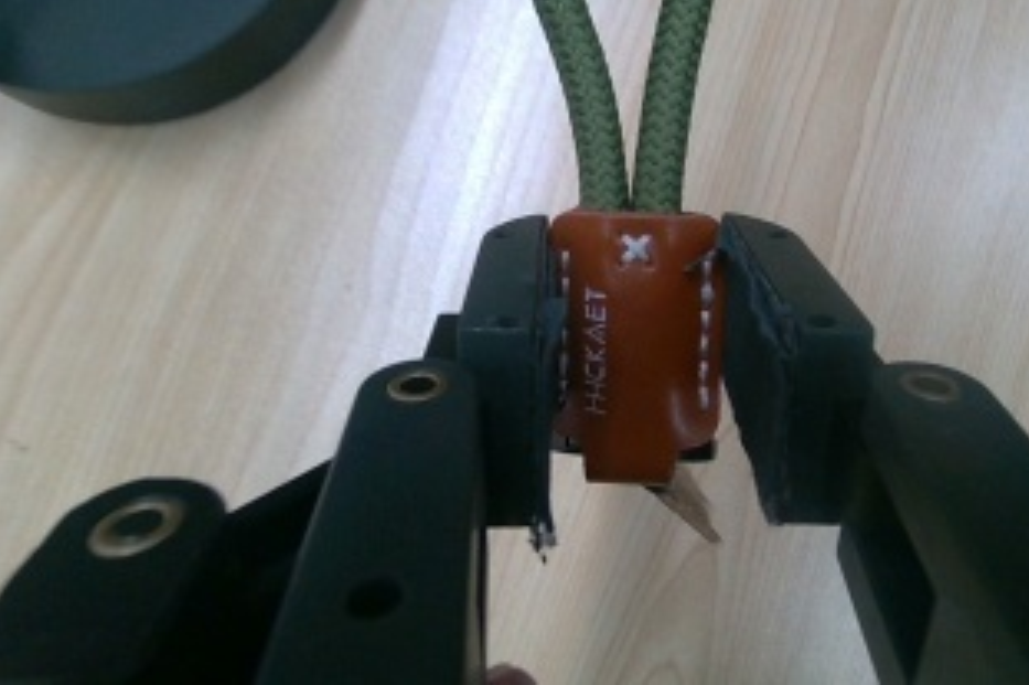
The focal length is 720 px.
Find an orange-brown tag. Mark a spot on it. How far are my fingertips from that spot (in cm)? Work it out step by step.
Where the fingertips would meet: at (620, 257), depth: about 10.8 cm
Orange-brown tag: at (640, 276), depth: about 9.8 cm
Ahead = object depth - fingertip depth = 9.8 - 10.8 = -1.0 cm
Right of the fingertips: about 0.2 cm
Down from the fingertips: about 0.3 cm
Straight-line distance = sqrt(ahead^2 + right^2 + down^2) = sqrt((-1.0)^2 + 0.2^2 + 0.3^2) = 1.1 cm
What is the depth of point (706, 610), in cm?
21.7
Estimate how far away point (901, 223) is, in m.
0.231
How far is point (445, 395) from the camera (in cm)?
7.5
